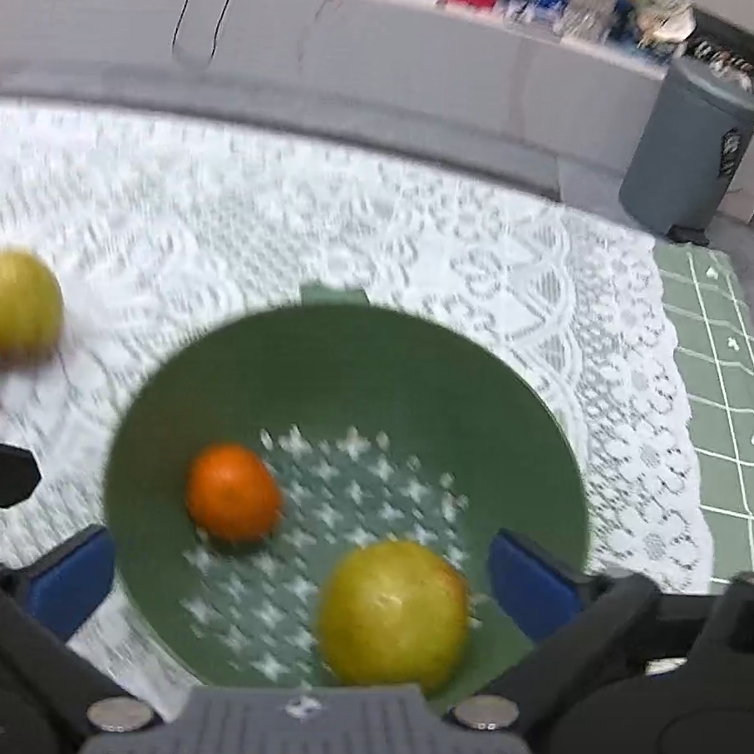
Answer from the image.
> Versus the yellow fruit @ (395,613), is the orange @ (233,500) further right or further left in the image?
left
> Is the orange @ (233,500) less than 1.8 cm wide?
no
> Which is it for the yellow fruit @ (395,613) to reach the green colander: farther from the camera, or closer to it?
farther
> The orange @ (233,500): which way does the green colander have to move to get there, right or left?
left
